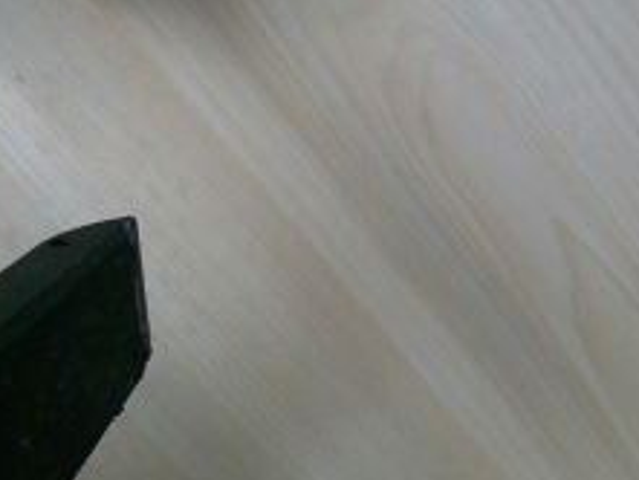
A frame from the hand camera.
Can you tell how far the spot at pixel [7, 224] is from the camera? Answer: ~205 mm
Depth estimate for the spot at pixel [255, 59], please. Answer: ~198 mm
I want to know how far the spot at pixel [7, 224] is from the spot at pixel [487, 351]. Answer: ~160 mm
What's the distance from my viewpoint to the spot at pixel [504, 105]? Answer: ~201 mm
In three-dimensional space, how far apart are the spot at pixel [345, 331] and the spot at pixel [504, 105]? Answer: ~92 mm
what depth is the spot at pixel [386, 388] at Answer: ~217 mm
